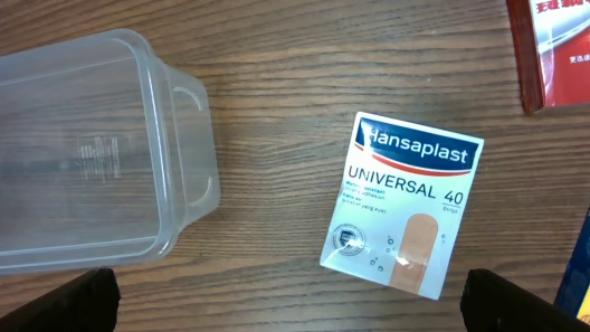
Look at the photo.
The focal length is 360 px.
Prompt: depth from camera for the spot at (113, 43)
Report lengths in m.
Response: About 0.198 m.

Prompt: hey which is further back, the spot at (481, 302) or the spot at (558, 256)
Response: The spot at (558, 256).

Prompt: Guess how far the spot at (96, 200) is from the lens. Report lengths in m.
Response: About 0.320 m.

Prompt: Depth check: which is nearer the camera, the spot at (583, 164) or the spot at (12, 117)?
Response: The spot at (583, 164).

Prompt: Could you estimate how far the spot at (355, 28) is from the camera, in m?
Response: About 0.267 m.

